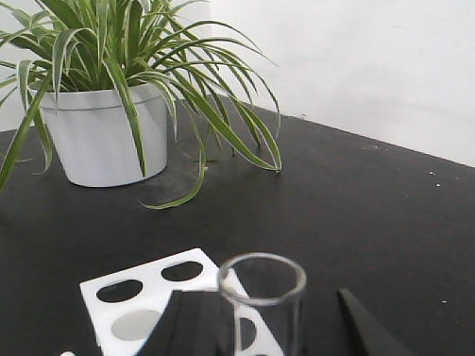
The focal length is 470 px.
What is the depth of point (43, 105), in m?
0.553
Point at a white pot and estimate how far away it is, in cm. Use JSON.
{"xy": [89, 128], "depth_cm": 56.8}
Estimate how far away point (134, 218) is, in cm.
55.0
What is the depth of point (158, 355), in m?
0.087
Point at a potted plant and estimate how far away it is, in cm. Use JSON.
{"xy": [139, 39], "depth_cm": 55.0}
